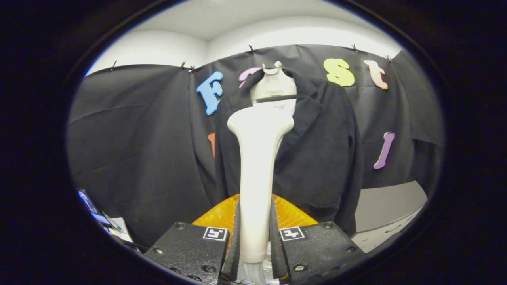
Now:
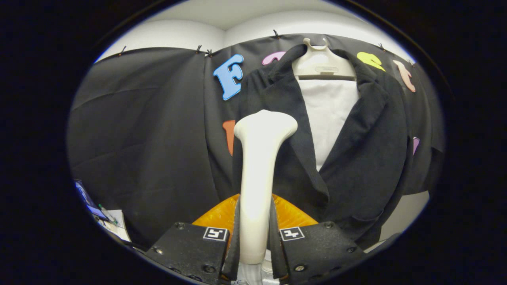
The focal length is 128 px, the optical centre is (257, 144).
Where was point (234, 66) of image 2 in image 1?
[215, 83]
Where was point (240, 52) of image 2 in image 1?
[220, 69]
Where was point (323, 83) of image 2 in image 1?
[272, 104]
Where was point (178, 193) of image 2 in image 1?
[173, 199]
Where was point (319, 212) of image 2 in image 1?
hidden
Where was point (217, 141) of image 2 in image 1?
[204, 151]
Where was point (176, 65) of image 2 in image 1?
[163, 82]
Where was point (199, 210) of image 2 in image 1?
[194, 213]
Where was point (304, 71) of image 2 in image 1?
[260, 94]
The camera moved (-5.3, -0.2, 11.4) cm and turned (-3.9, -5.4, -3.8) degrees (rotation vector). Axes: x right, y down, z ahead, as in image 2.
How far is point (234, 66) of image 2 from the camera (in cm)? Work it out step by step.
Match in image 1: (215, 83)
Lens distortion: too large to triangulate
Depth by eye ≈ 71.4 cm
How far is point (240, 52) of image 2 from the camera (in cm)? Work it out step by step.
Match in image 1: (220, 69)
Lens distortion: too large to triangulate
Depth by eye ≈ 67.5 cm
